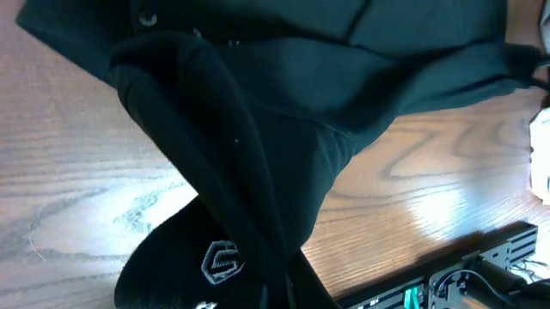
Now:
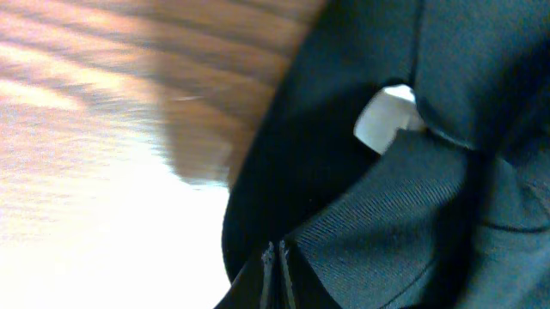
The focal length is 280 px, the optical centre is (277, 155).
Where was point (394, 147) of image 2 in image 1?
out of view
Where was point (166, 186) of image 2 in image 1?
out of view
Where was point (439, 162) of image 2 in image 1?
out of view
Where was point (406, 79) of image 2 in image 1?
out of view
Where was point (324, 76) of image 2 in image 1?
out of view
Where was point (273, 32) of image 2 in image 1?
out of view
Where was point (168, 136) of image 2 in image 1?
out of view
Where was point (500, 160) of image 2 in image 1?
out of view
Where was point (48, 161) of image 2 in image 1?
out of view
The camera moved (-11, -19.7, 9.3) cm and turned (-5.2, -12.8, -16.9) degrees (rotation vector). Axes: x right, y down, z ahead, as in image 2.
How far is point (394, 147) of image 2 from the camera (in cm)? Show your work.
In image 1: out of view, so can't triangulate
Depth ≈ 12.3 cm
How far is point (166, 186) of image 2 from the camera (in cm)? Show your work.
In image 1: out of view, so can't triangulate
Depth ≈ 11.9 cm
